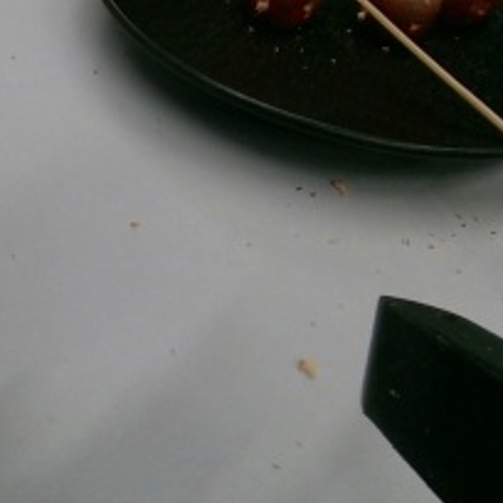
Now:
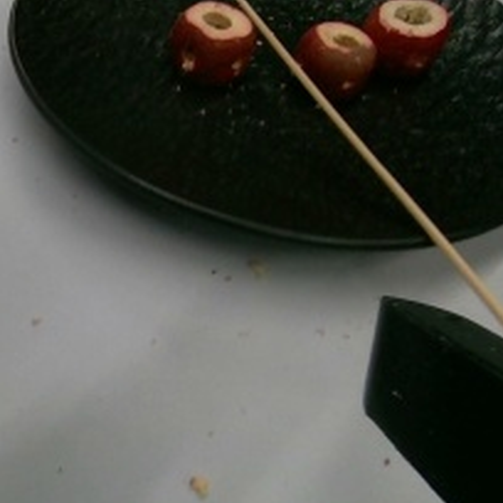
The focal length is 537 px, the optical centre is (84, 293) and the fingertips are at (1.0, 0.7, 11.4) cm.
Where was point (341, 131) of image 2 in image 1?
[419, 59]
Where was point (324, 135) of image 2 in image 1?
[393, 73]
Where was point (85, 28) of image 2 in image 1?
out of view
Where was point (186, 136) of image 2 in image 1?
[264, 68]
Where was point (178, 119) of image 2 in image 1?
[254, 54]
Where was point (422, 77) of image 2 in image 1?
[482, 26]
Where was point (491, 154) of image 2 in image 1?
out of view
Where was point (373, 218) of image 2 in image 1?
[456, 135]
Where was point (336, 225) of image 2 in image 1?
[423, 138]
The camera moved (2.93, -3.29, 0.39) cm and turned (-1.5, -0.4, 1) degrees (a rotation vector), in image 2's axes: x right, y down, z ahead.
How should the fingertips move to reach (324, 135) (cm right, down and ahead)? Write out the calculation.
In image 1: (393, 73)
Lens distortion: small
Without the rotation = (393, 73) rotated by (1.5, 0.4, -1) degrees = (397, 50)
Parallax in y = 50 - 135 = -85 px
Pixels from centre = 50 - 293 = -243 px
Depth = (focal length × move down - pixels from centre × move ahead) / parallax = (537 × (-3.29) - (-243) × 0.39) / (-85) = (-1766.73 - (-94.77)) / (-85) = -1671.96 / (-85) = 19.7 cm
Right of the camera = (x - centre x) × depth / focal length = (324 - 84) × 19.7 / 537 = 8.8 cm
Down from the camera = (y - centre y) × depth / focal length = (135 - 293) × 19.7 / 537 = -5.8 cm
Offset = (right, down, depth) - fingertips = (8.8, -5.8, 19.7) - (1.0, 0.7, 11.4) = (7.8, -6.5, 8.3) cm
Would the fingertips close on that exact spot? no
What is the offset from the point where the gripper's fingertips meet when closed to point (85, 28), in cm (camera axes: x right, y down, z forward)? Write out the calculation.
In image 1: out of view, so can't triangulate
Depth ≈ 21.0 cm
Right of the camera = (x - centre x) × depth / focal length = (85 - 84) × 21.0 / 537 = 0.0 cm
Down from the camera = (y - centre y) × depth / focal length = (28 - 293) × 21.0 / 537 = -10.4 cm
Offset = (right, down, depth) - fingertips = (0.0, -10.4, 21.0) - (1.0, 0.7, 11.4) = (-1.0, -11.1, 9.6) cm
Would the fingertips close on that exact spot? no
